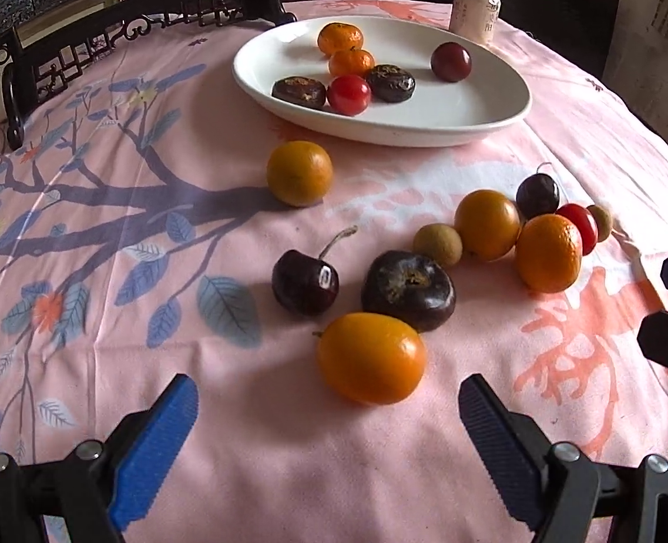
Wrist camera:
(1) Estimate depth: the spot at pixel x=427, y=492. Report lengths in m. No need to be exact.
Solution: Looks like 0.12 metres.
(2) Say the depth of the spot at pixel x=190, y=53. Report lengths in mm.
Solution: The depth is 358 millimetres.
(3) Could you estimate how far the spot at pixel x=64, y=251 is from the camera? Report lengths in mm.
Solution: The camera is 181 millimetres from the spot at pixel x=64, y=251.
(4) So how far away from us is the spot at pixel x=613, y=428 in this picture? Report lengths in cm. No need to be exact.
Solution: Somewhere near 13 centimetres.
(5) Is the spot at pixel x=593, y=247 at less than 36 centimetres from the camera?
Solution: Yes.
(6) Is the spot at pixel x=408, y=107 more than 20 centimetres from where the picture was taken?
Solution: Yes.
